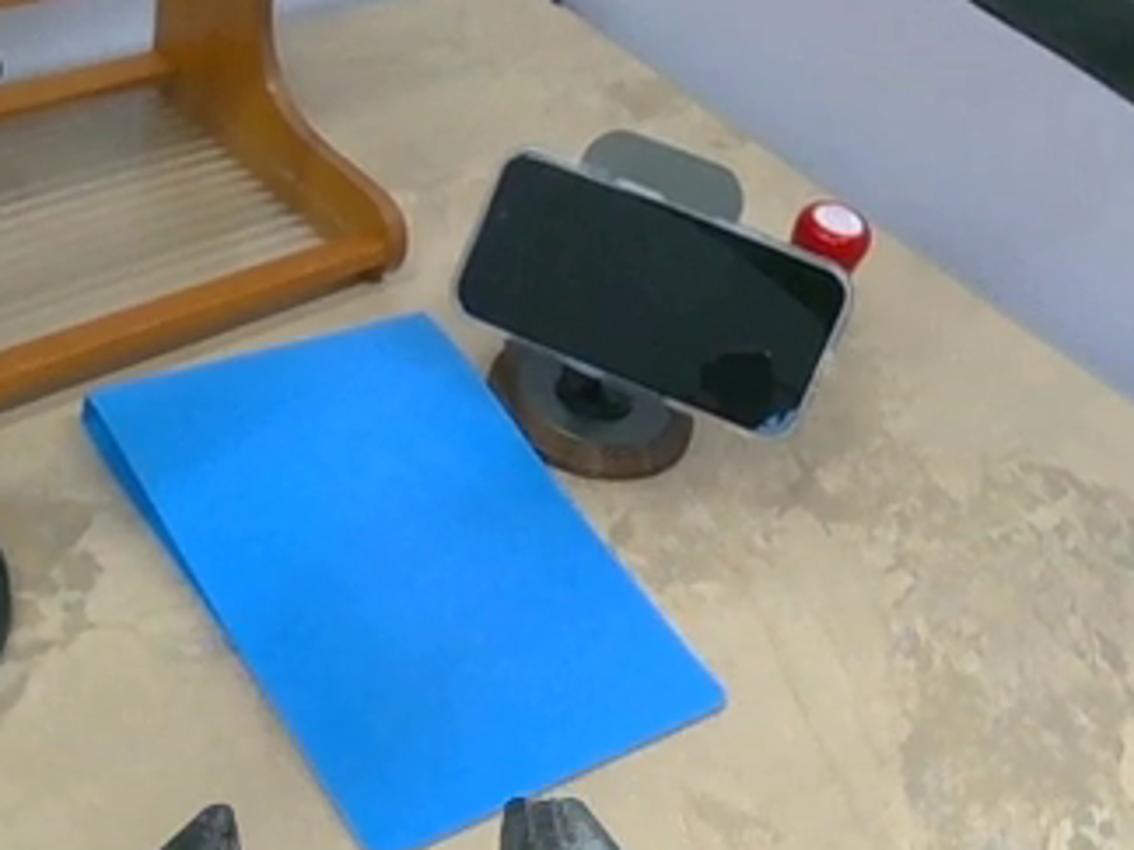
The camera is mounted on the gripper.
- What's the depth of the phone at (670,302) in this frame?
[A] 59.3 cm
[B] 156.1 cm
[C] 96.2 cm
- [A] 59.3 cm
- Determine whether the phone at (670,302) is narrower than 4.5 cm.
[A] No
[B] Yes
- [A] No
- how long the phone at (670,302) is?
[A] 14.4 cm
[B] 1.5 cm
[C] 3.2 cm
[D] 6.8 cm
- [A] 14.4 cm
